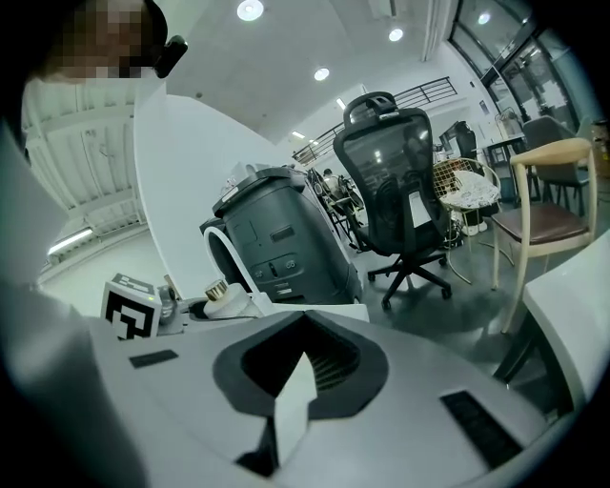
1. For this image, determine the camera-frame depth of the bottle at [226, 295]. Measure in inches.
6.9 in.
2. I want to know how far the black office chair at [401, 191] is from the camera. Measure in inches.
22.6 in.
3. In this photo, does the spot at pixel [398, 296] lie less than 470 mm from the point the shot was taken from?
No.
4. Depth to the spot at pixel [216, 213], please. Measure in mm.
773 mm.
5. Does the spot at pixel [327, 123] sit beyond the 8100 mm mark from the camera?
No.
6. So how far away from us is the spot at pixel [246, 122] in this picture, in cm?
388.7 cm.
